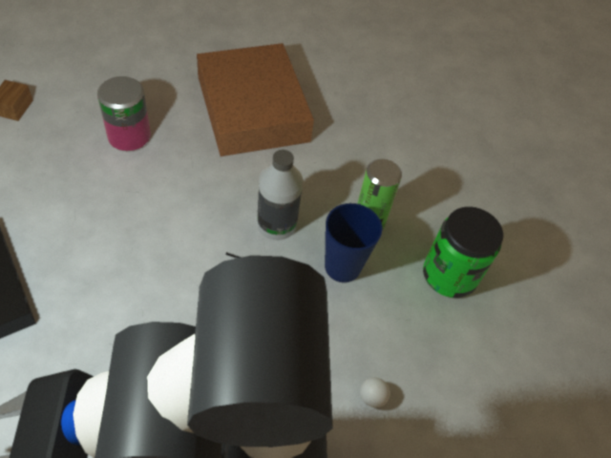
Has the spot at pixel [265, 89] got more than 60 centimetres of space between it and the camera? (Y/N)

Y

How far back from the lens is the bottle near [279, 197]?

approx. 92.4 centimetres

Does the camera see the ball near [374, 392] from a shorter distance than the cup near [352, 234]? (Y/N)

Y

